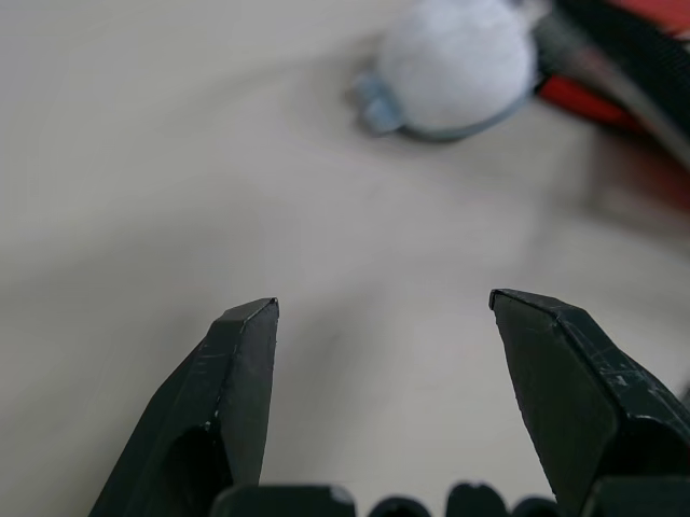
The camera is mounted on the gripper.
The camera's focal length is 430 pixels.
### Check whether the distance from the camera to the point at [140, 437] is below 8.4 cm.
yep

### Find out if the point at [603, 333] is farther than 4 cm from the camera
yep

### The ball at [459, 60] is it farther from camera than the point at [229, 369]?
yep

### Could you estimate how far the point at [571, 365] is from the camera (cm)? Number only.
7.0

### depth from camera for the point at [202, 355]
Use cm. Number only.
7.2

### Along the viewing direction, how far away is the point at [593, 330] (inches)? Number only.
2.9

